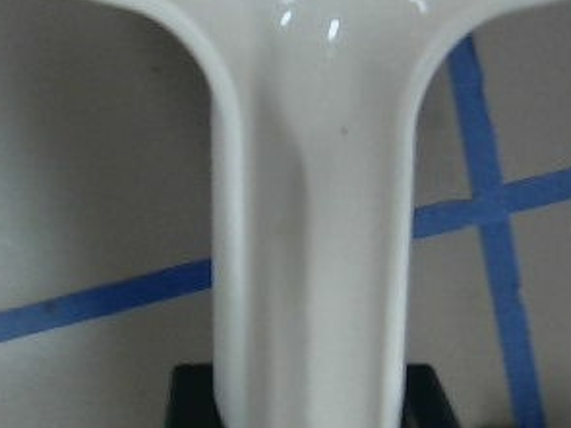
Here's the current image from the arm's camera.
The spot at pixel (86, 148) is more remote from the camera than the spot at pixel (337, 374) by 11.1 cm.
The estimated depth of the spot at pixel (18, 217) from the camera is 27.0 cm.
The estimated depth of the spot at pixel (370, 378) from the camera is 15.1 cm.
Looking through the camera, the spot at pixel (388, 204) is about 14.6 cm away.
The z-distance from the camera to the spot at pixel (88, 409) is 29.3 cm.
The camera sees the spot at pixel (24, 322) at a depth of 28.1 cm.
